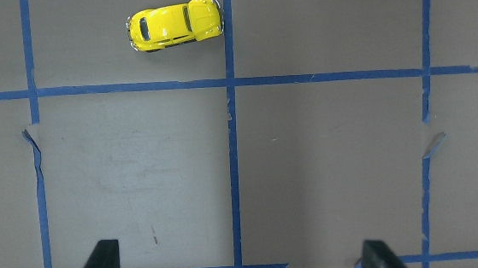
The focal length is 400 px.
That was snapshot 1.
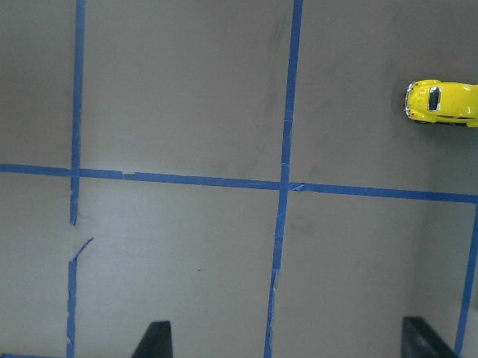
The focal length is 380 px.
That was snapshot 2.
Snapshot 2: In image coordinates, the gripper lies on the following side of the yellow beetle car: left.
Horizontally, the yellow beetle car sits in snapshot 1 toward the left.
